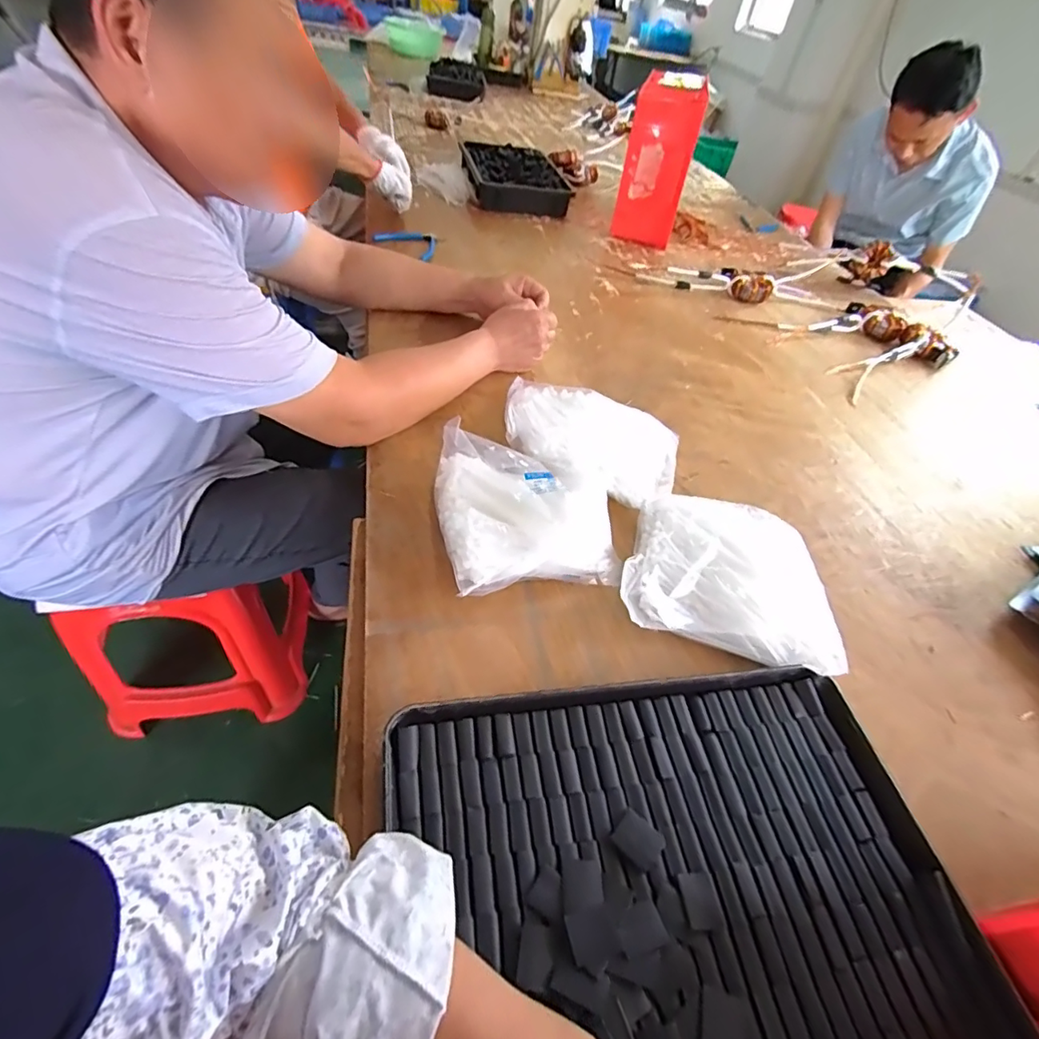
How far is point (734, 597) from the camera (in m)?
0.514
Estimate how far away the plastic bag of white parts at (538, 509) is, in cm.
56.7
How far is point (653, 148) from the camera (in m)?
1.131
